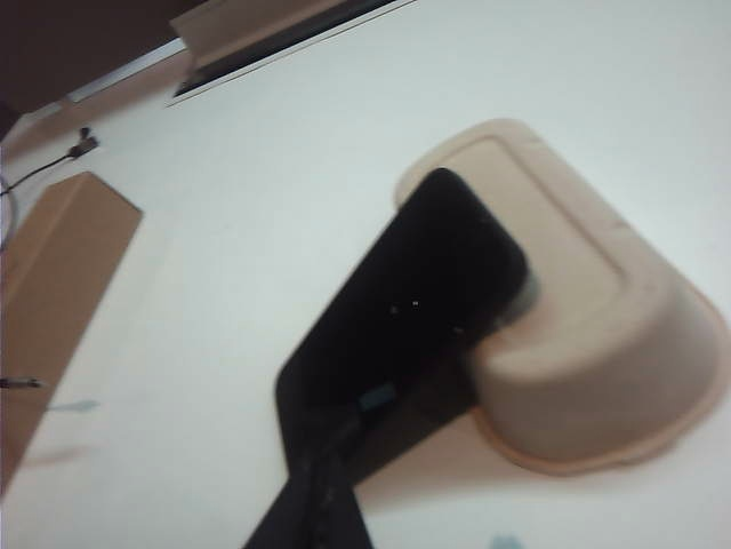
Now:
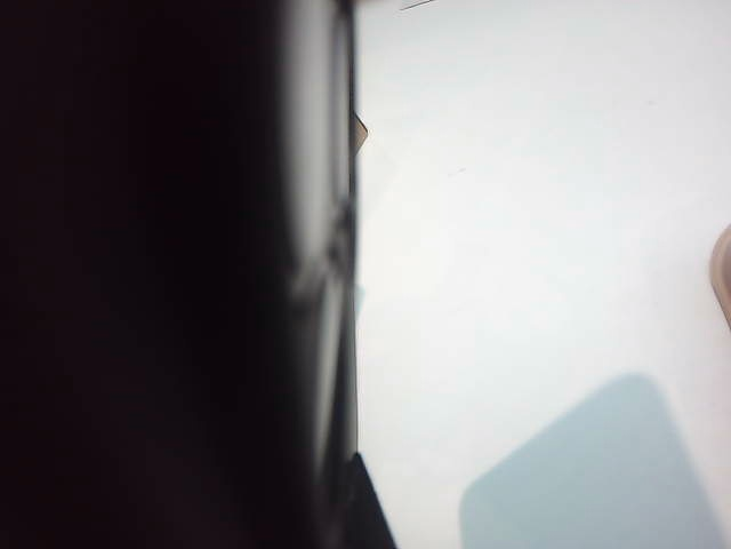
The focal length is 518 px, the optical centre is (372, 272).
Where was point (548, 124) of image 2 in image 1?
[282, 179]
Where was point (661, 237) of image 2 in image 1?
[362, 243]
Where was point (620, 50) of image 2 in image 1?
[327, 118]
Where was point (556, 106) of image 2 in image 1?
[287, 165]
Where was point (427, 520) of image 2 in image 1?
[211, 521]
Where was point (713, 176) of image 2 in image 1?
[390, 194]
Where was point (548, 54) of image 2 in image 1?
[279, 127]
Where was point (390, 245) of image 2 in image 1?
[164, 303]
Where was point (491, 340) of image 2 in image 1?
[253, 354]
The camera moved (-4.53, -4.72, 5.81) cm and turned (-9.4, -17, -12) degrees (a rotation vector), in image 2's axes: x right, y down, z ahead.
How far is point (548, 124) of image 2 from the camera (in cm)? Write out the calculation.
Same point in image 1: (282, 179)
Lens distortion: small
Corrected for the turn = (282, 179) rotated by (9.4, 17, 12) degrees = (467, 87)
Disparity in x = 467 - 548 = -81 px
Pixels from centre = 467 - 372 = 95 px
Depth = (focal length * move right - pixels from centre * move ahead) / disparity = (518 * (-4.53) - 95 * 5.81) / (-81) = (-2346.54 - 551.95) / (-81) = -2898.49 / (-81) = 35.8 cm
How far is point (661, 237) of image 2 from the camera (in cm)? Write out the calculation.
Same point in image 1: (362, 243)
Lens distortion: small
Corrected for the turn = (362, 243) rotated by (9.4, 17, 12) degrees = (537, 168)
Disparity in x = 537 - 661 = -124 px
Pixels from centre = 537 - 372 = 165 px
Depth = (focal length * move right - pixels from centre * move ahead) / disparity = (518 * (-4.53) - 165 * 5.81) / (-124) = (-2346.54 - 958.65) / (-124) = -3305.19 / (-124) = 26.7 cm
